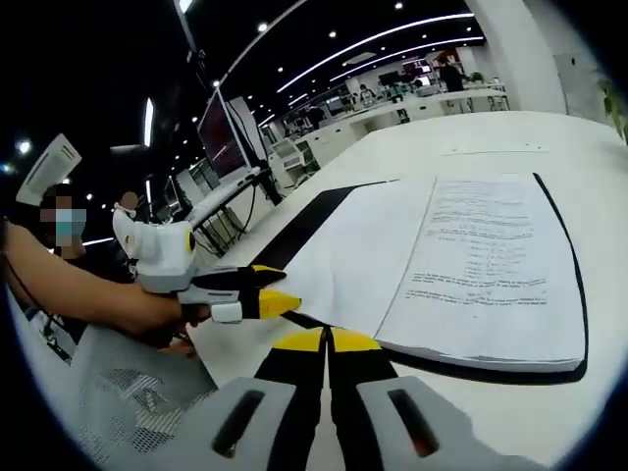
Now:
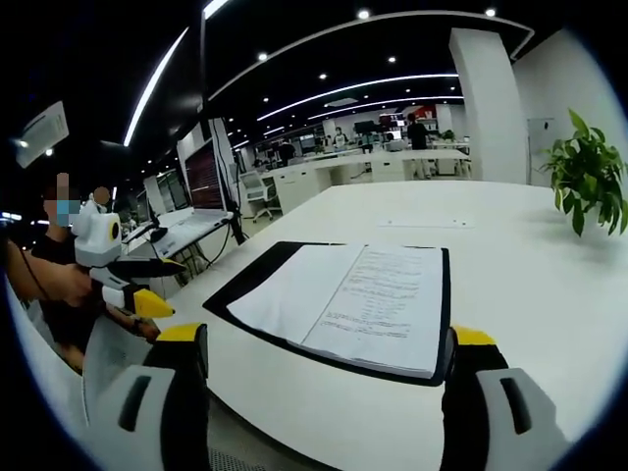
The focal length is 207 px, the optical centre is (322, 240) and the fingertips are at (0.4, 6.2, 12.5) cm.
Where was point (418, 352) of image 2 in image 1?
[566, 329]
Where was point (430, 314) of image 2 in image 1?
[561, 260]
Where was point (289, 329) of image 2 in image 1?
[353, 310]
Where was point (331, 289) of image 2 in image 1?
[409, 236]
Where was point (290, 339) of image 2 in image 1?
[356, 328]
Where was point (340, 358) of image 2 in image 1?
[450, 358]
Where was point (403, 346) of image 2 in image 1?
[546, 320]
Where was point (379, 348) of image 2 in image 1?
[511, 330]
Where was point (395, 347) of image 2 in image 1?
[536, 324]
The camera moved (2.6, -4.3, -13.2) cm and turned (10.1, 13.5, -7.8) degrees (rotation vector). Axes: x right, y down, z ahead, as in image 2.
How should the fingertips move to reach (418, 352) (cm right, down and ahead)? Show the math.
Same point in image 1: (566, 329)
Lens distortion: too large to triangulate
Depth by eye: about 21.0 cm
Right of the camera: about 12.0 cm
Down from the camera: about 13.9 cm
From the fingertips = (right, down, depth) - fingertips = (12.0, 13.9, 21.0) - (0.4, 6.2, 12.5) = (11.6, 7.7, 8.5) cm
Between the fingers? no
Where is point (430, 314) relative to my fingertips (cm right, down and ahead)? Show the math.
Same point in image 1: (561, 260)
Lens distortion: too large to triangulate
Depth by eye: about 26.0 cm
Right of the camera: about 15.9 cm
Down from the camera: about 10.8 cm
From the fingertips = (right, down, depth) - fingertips = (15.9, 10.8, 26.0) - (0.4, 6.2, 12.5) = (15.5, 4.6, 13.5) cm
Between the fingers? no
